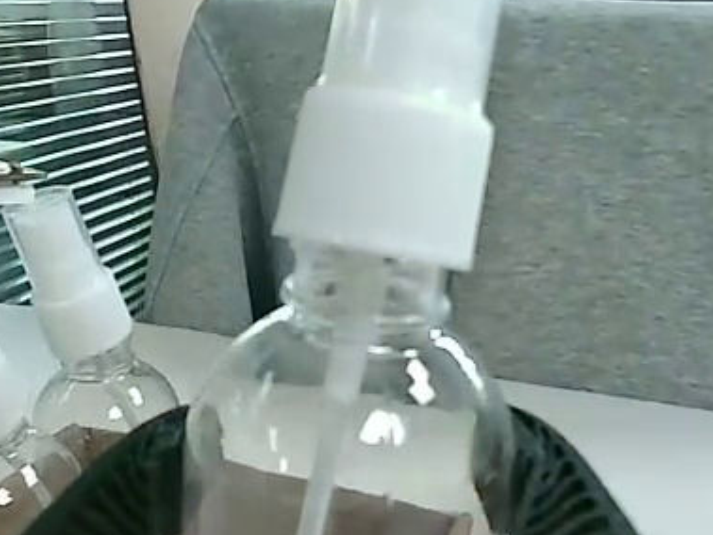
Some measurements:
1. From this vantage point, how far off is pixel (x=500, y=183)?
about 15.3 inches
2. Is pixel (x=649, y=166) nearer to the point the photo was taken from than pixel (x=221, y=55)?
yes
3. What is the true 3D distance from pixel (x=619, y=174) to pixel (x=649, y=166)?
about 0.5 inches
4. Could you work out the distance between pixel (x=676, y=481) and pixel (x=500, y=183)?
about 5.8 inches
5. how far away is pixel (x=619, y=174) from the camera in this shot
about 14.5 inches
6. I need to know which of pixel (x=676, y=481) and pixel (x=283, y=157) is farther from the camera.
pixel (x=283, y=157)
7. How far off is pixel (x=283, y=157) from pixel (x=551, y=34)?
about 6.2 inches
